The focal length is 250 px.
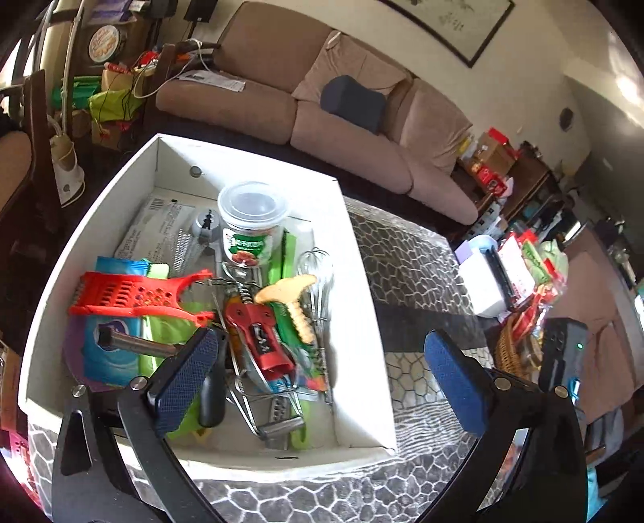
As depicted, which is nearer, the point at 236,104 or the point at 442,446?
the point at 442,446

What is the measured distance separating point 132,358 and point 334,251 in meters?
0.281

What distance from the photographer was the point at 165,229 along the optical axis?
0.286 m

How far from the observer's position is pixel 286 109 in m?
0.927

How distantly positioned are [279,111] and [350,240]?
0.850 metres

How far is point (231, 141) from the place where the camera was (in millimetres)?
865

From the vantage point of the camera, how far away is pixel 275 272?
334 mm

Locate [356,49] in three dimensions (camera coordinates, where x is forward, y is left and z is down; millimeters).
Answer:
(1017, -203, -1185)

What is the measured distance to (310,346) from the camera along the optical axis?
276mm

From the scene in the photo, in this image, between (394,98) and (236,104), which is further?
(394,98)

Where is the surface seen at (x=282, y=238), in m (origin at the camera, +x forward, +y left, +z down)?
(0.373, 0.057, -0.031)

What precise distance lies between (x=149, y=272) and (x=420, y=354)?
16.56 inches

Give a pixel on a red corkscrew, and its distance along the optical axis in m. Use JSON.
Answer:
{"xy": [258, 334], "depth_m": 0.234}

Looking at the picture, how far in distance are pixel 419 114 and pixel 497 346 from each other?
1416 millimetres

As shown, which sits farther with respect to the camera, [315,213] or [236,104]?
[236,104]

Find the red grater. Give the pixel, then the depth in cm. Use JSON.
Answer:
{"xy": [129, 298], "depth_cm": 16.8}

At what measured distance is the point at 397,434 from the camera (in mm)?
272

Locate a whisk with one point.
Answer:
(320,270)

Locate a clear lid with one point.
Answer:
(252, 225)

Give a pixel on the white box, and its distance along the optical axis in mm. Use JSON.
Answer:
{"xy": [364, 306], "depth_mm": 257}

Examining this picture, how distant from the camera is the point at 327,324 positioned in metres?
0.317

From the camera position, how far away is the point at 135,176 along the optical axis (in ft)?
0.832
